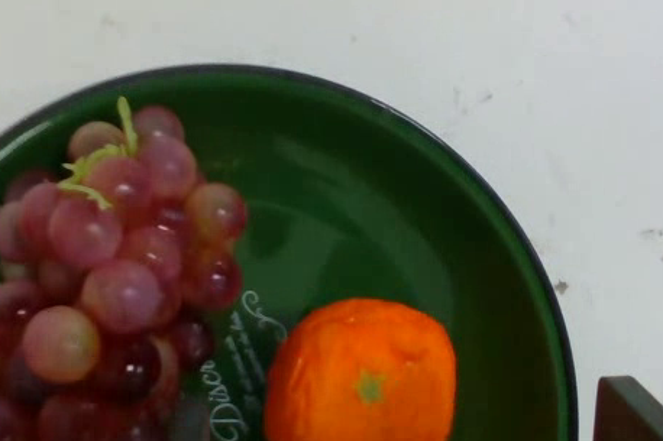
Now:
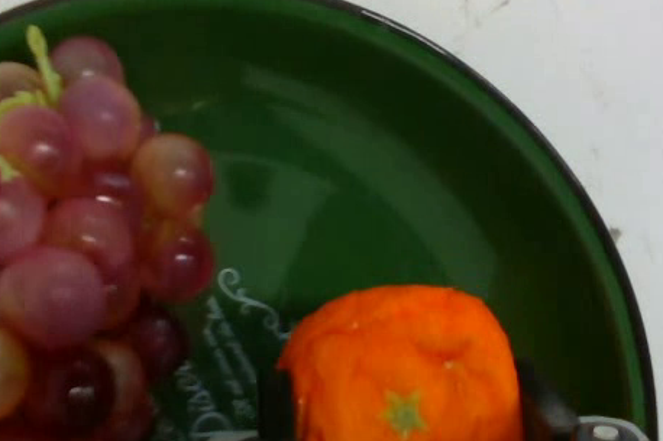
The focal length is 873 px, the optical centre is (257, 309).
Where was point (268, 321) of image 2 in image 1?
[279, 334]
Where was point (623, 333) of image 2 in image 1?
[554, 362]
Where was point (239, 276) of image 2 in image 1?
[258, 298]
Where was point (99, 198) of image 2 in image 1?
[160, 227]
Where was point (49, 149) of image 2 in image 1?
[128, 188]
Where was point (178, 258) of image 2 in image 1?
[214, 277]
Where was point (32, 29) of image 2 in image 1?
[121, 99]
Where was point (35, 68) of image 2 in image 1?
[120, 128]
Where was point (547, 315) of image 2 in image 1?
[501, 346]
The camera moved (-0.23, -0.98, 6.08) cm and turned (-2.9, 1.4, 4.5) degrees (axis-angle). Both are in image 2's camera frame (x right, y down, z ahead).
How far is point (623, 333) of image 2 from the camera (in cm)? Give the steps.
Same point in image 1: (554, 362)
Lens distortion: small
Without the rotation = (554, 362) rotated by (2.9, -1.4, -4.5) degrees = (532, 295)
Shift in x = 532 - 623 = -91 px
Pixels from centre = 532 - 257 = 275 px
Depth = (focal length * move right - pixels from centre * move ahead) / shift = (873 * (-0.23) - 275 * 6.08) / (-91) = (-200.79 - 1672) / (-91) = -1872.79 / (-91) = 20.6 cm
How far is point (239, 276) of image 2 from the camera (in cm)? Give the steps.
Same point in image 1: (258, 298)
Lens distortion: small
Without the rotation = (258, 298) rotated by (2.9, -1.4, -4.5) degrees = (234, 255)
Shift in y = 255 - 276 = -21 px
Pixels from centre = 255 - 309 = -54 px
Depth = (focal length * move down - pixels from centre * move ahead) / shift = (873 * (-0.98) - (-54) * 6.08) / (-21) = (-855.54 - (-328.32)) / (-21) = -527.22 / (-21) = 25.1 cm
